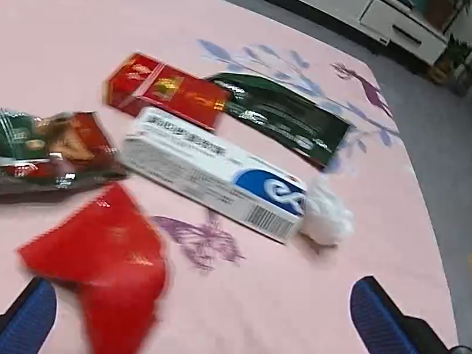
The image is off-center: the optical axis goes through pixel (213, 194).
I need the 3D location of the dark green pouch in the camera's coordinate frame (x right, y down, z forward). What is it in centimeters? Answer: (7.4, -5.6, 31.0)
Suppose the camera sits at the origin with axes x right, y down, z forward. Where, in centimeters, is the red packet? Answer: (-3.0, -7.2, 27.8)
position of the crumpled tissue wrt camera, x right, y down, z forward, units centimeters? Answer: (8.4, 2.4, 23.3)
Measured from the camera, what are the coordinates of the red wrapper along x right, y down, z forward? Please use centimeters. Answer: (-4.2, 4.3, 16.0)
